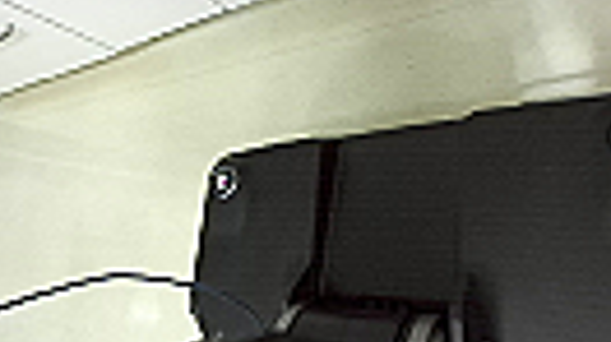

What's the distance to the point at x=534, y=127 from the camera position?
Approximately 0.453 m.

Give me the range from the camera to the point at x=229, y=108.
Approximately 1.109 m.

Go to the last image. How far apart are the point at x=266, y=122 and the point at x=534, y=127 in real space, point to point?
Approximately 0.669 m.

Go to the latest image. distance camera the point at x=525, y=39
Approximately 0.748 m.

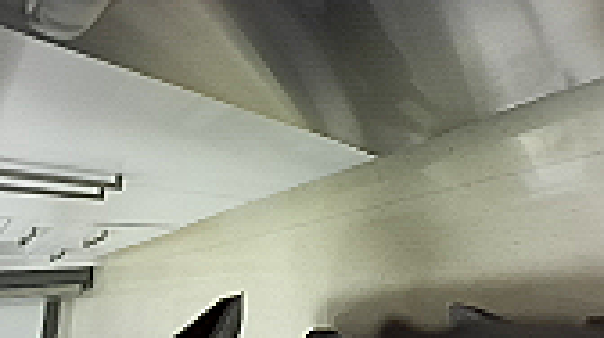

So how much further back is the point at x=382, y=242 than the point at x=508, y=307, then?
Approximately 0.191 m.

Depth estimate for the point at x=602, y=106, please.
Approximately 0.606 m.

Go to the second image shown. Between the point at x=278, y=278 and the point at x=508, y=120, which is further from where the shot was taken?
The point at x=278, y=278.

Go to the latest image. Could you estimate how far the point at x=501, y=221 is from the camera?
Approximately 0.686 m.

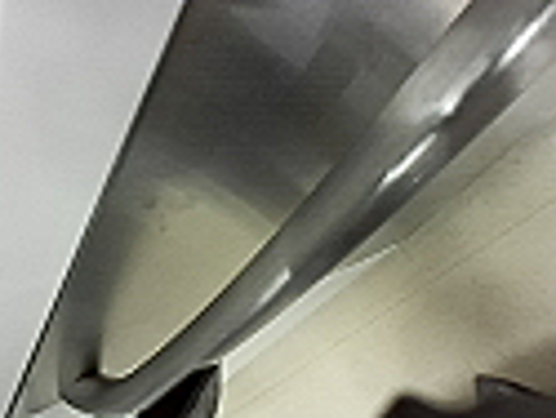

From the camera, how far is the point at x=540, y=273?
Approximately 0.753 m.

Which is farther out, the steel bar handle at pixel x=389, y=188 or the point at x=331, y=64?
The point at x=331, y=64.

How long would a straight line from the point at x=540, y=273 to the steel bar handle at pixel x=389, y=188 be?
Approximately 0.776 m.

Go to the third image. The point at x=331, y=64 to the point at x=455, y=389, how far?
Approximately 0.924 m.

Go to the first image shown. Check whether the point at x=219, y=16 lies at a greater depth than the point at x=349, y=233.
Yes.

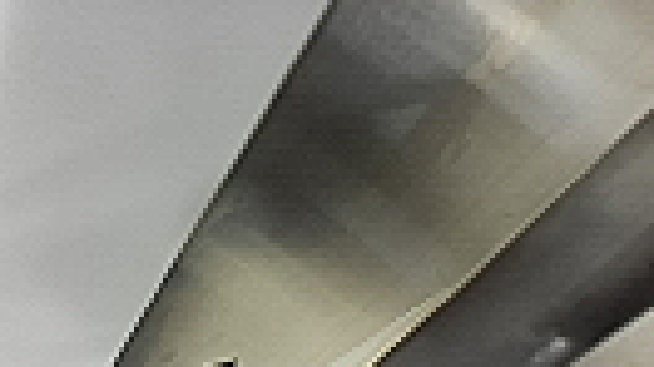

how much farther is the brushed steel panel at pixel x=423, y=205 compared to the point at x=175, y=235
Approximately 0.043 m.

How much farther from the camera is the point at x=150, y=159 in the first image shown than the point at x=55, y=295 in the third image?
1.085 m.

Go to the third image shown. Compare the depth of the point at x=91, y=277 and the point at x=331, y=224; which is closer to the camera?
The point at x=331, y=224.

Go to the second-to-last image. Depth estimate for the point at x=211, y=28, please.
Approximately 0.123 m.

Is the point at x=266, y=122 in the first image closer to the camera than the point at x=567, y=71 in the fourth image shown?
No.

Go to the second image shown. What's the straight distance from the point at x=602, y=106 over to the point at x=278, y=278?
Approximately 0.924 m.

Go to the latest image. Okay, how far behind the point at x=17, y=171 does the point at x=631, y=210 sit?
Approximately 0.058 m.

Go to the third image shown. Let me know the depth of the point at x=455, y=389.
Approximately 0.882 m.

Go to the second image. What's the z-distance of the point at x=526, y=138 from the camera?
Approximately 0.677 m.

